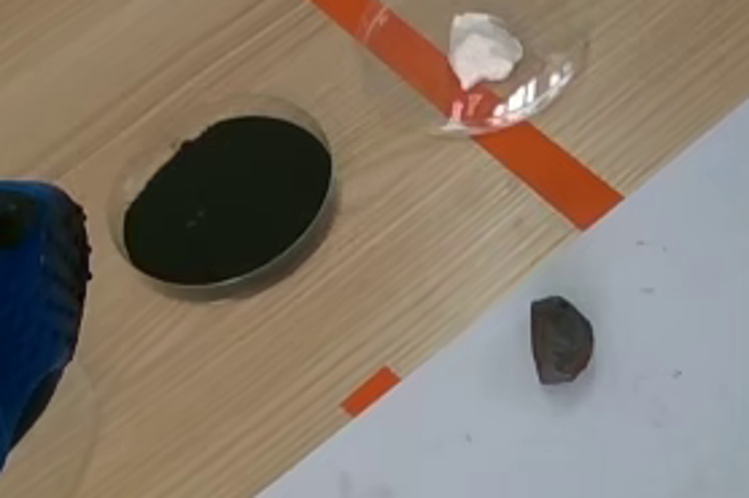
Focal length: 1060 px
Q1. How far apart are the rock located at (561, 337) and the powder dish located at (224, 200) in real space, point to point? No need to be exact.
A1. 0.15 m

